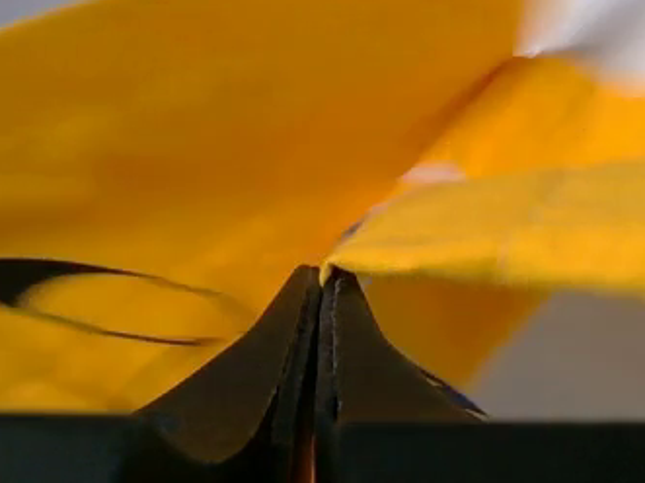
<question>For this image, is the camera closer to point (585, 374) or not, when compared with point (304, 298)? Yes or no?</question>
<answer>no</answer>
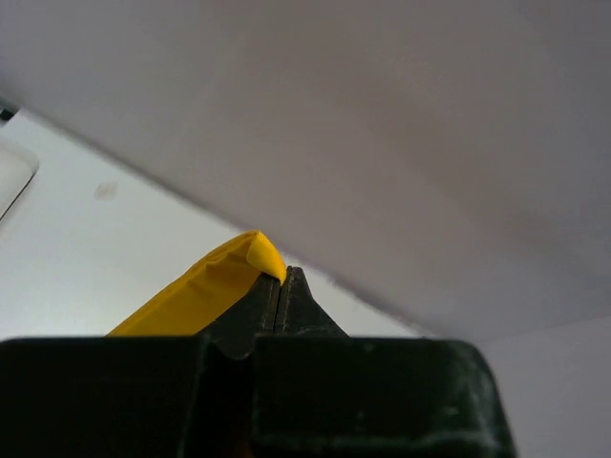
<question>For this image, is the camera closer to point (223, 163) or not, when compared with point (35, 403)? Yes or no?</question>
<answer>no</answer>
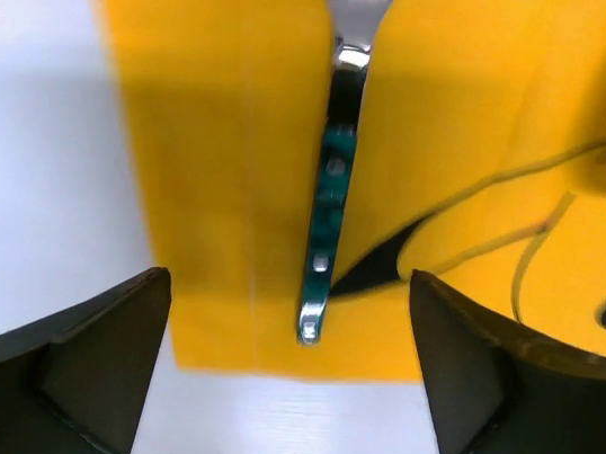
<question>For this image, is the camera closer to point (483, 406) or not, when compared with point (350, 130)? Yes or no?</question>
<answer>yes</answer>
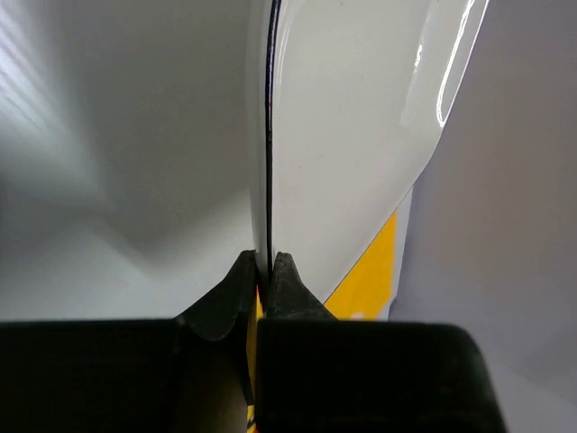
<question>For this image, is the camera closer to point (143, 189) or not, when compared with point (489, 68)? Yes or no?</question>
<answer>yes</answer>
